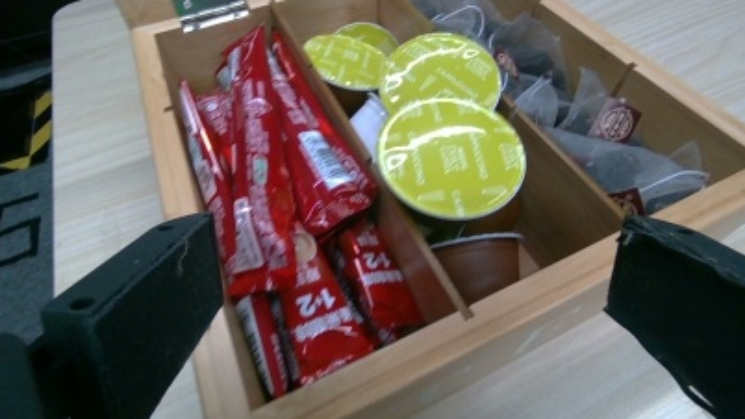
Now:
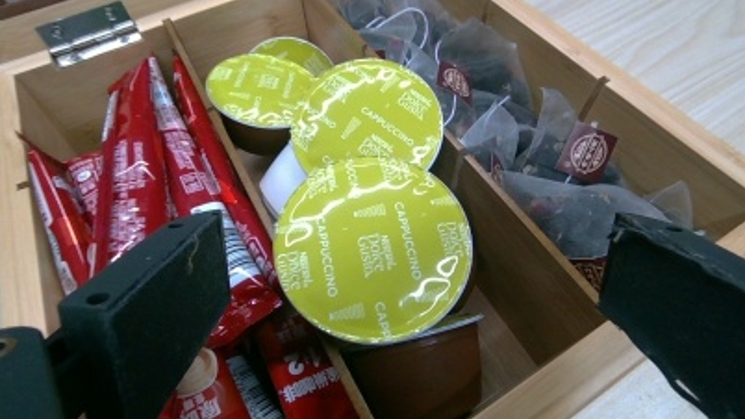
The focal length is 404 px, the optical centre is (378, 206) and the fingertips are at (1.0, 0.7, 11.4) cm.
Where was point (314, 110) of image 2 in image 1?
[398, 68]
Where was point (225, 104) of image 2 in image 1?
[318, 67]
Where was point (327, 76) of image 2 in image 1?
[409, 44]
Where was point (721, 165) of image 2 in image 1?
[726, 130]
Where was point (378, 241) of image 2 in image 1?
[455, 150]
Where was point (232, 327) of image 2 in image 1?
[330, 218]
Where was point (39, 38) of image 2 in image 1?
[174, 8]
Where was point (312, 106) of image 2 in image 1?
[397, 66]
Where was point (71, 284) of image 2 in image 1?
[207, 179]
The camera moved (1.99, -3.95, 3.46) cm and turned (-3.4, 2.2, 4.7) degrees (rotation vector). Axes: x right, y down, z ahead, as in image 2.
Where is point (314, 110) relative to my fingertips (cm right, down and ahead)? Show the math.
Match in image 1: (398, 68)
Lens distortion: small
With the camera's turn undone = (398, 68) rotated by (3.4, -2.2, -4.7) degrees = (370, 40)
Disparity in y = 40 − 110 = -70 px
Pixels from centre = 40 − 206 = -166 px
Depth = (focal length × move down − pixels from centre × move ahead) ÷ disparity = (404 × (-3.95) − (-166) × 3.46) ÷ (-70) = (-1595.8 − (-574.36)) ÷ (-70) = -1021.44 ÷ (-70) = 14.6 cm
Right of the camera = (x − centre x) × depth ÷ focal length = (314 − 378) × 14.6 ÷ 404 = -2.3 cm
Down from the camera = (y − centre y) × depth ÷ focal length = (110 − 206) × 14.6 ÷ 404 = -3.5 cm
Offset = (right, down, depth) − fingertips = (-2.3, -3.5, 14.6) − (1.0, 0.7, 11.4) = (-3.3, -4.2, 3.2) cm
Between the fingers? no
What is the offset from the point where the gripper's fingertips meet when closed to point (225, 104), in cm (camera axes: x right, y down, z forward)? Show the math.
Match in image 1: (318, 67)
Lens distortion: small
With the camera's turn undone = (318, 67) rotated by (3.4, -2.2, -4.7) degrees = (288, 45)
Disparity in x = 288 − 225 = 63 px
Pixels from centre = 288 − 378 = -90 px
Depth = (focal length × move right − pixels from centre × move ahead) ÷ disparity = (404 × 1.99 − (-90) × 3.46) ÷ 63 = (803.96 − (-311.4)) ÷ 63 = 1115.36 ÷ 63 = 17.7 cm
Right of the camera = (x − centre x) × depth ÷ focal length = (225 − 378) × 17.7 ÷ 404 = -6.7 cm
Down from the camera = (y − centre y) × depth ÷ focal length = (104 − 206) × 17.7 ÷ 404 = -4.5 cm
Offset = (right, down, depth) − fingertips = (-6.7, -4.5, 17.7) − (1.0, 0.7, 11.4) = (-7.7, -5.2, 6.3) cm
Between the fingers? no
